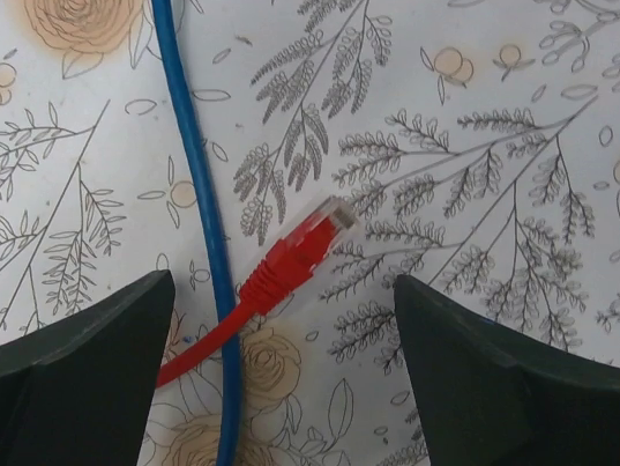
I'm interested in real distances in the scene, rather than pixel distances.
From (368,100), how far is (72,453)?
0.128 meters

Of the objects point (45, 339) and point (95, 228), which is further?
point (95, 228)

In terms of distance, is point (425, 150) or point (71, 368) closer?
point (71, 368)

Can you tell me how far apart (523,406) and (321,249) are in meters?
0.076

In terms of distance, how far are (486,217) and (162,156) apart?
0.112 meters

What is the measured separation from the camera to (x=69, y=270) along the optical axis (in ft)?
0.504

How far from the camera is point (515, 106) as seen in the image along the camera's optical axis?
15.3cm

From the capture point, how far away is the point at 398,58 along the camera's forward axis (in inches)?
5.99

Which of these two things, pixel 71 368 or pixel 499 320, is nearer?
pixel 71 368

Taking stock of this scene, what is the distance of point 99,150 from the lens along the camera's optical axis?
0.152 m

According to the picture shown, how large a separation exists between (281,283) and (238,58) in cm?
7.7

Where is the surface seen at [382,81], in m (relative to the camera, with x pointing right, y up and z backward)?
(0.024, 0.051, -0.152)

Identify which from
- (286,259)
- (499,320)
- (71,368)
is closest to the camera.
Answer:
(71,368)

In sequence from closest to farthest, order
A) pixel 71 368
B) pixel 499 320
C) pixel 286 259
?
pixel 71 368 < pixel 286 259 < pixel 499 320

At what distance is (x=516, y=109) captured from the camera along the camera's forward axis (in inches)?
6.03

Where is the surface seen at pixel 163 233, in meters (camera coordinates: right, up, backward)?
(-0.050, 0.000, -0.153)

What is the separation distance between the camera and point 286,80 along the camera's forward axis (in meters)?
0.152

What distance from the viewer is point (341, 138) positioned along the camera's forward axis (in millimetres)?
153

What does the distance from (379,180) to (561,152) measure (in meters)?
0.061

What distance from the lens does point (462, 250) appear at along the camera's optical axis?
6.10 inches

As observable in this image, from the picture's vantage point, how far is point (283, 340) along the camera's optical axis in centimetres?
15.5

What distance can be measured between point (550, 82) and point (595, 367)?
10.8 cm

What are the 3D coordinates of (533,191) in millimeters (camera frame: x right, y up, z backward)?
(75, 14, -154)
